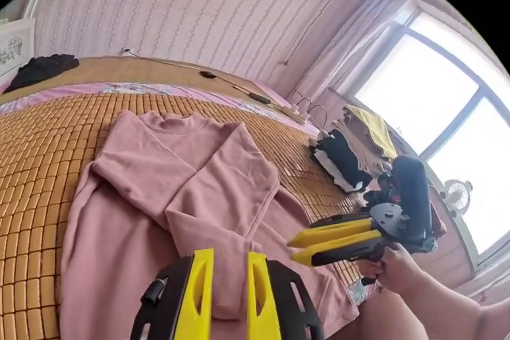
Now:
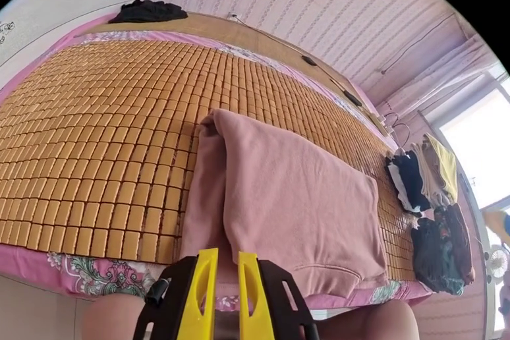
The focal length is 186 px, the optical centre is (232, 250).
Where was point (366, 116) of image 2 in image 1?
[278, 112]
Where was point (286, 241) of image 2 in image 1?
hidden
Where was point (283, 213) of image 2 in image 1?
hidden
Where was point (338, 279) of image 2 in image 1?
hidden
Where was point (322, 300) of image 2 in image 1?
out of view
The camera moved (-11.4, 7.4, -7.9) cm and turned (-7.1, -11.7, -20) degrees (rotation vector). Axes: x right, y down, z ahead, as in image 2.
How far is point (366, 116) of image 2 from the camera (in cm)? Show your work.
Same point in image 1: (278, 112)
Lens distortion: too large to triangulate
Depth ≈ 90.6 cm
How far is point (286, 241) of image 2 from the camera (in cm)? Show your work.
Same point in image 1: hidden, so can't triangulate
Depth ≈ 30.8 cm
